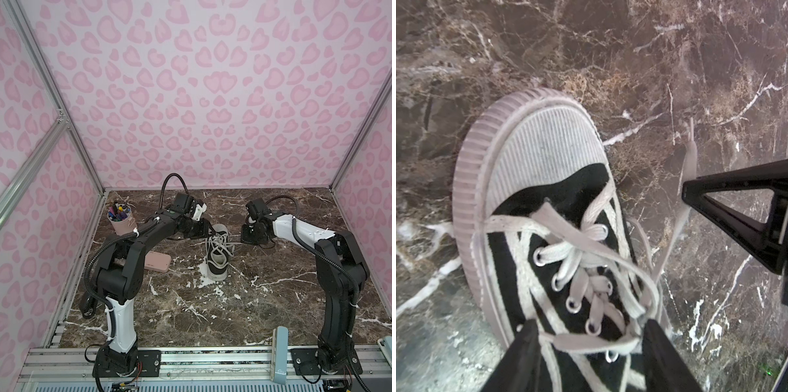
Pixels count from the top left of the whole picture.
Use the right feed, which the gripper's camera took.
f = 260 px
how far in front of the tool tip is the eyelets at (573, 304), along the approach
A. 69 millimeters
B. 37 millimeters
B.
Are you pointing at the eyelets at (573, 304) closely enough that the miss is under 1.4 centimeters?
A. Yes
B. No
B.
